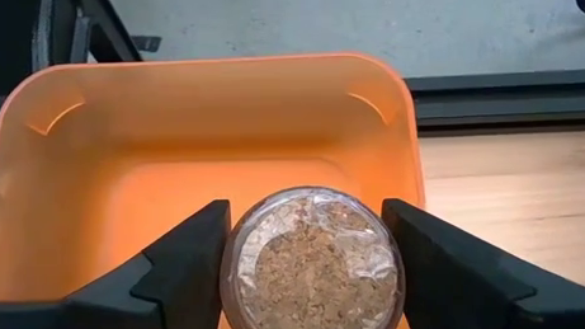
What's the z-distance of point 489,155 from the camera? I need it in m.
roughly 0.187m
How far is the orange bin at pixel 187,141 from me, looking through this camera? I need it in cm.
roughly 18.0cm
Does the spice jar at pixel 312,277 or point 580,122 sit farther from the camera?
point 580,122
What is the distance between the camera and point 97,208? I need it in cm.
roughly 17.0cm
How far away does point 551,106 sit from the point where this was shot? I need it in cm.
roughly 17.5cm
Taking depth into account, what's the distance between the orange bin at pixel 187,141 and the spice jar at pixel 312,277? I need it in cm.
roughly 11.5cm
